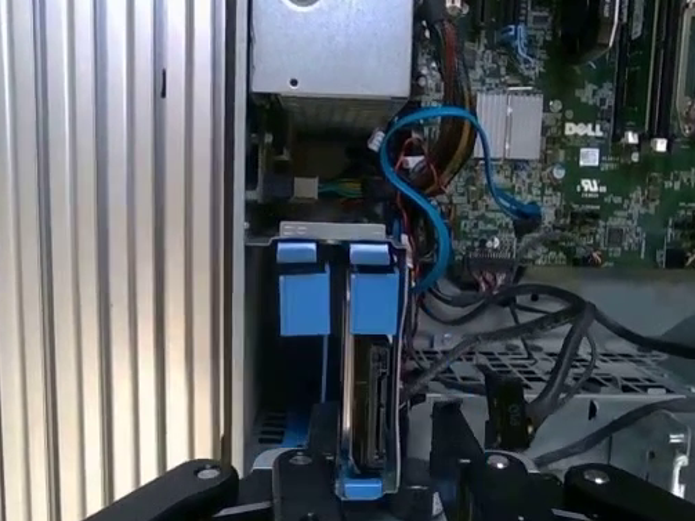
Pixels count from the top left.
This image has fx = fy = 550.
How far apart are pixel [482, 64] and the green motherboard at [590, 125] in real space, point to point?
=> roughly 83 millimetres
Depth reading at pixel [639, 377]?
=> roughly 336 millimetres
